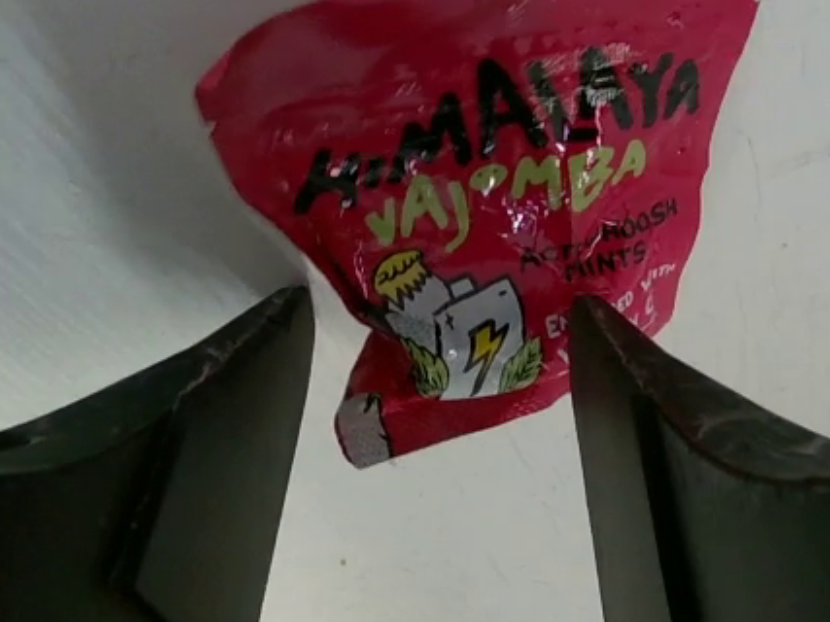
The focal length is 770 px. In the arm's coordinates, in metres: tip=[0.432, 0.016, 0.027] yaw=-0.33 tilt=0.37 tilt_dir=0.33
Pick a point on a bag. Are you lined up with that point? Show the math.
Bag: at (475, 135)
Going straight down, the gripper lands at: (436, 307)
Error right in the image ~ 0.004 m
Error up in the image ~ 0.045 m
Image right, in the arm's axes = (cos(yaw), sin(yaw)) = (cos(-0.33), sin(-0.33)) = (0.946, -0.324)
Image up, in the arm's axes = (-sin(yaw), cos(yaw)) = (0.324, 0.946)
Move = error right * image right + error up * image up = 0.004 * (0.946, -0.324) + 0.045 * (0.324, 0.946) = (0.018, 0.041) m
New position = tip + move = (0.432, 0.016) + (0.018, 0.041) = (0.450, 0.057) m
Distance to move = sqrt(0.018**2 + 0.041**2) = 0.045 m
Lined up (within 0.02 m)? 0.045 >= 0.02, so no
